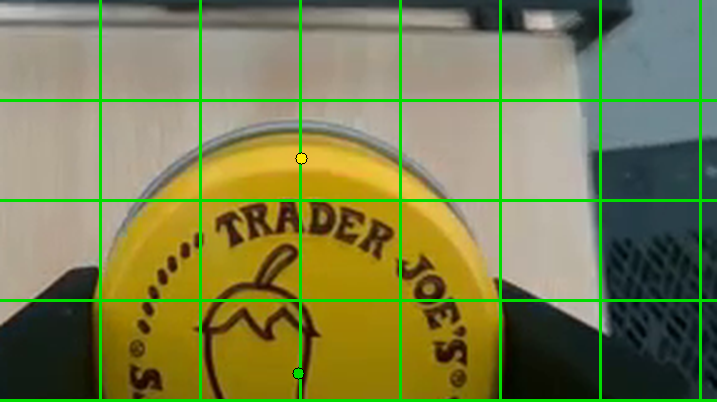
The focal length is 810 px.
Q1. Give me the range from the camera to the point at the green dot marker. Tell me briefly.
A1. Roughly 0.09 m from the viewpoint.

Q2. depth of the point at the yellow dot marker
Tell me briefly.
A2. I'd say 0.08 m.

